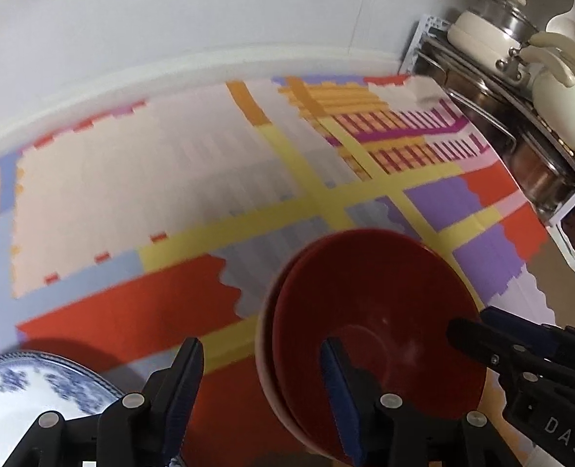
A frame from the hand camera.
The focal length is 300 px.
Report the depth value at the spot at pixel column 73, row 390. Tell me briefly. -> 12.4 cm, roughly.
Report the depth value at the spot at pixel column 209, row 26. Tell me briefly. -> 30.1 cm, roughly.
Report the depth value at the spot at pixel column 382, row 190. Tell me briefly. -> 30.5 cm, roughly.
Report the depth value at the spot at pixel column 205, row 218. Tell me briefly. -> 24.2 cm, roughly.
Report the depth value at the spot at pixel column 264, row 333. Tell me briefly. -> 12.1 cm, roughly.
